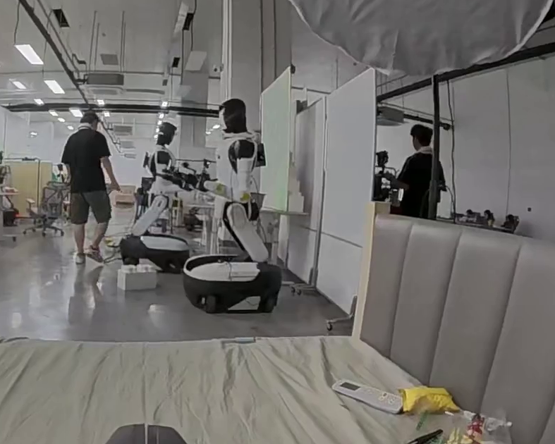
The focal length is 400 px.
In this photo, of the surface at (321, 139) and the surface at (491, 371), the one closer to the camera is the surface at (491, 371).
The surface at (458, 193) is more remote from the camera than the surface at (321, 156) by 4.17 metres.
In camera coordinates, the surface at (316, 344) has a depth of 1.03 metres.
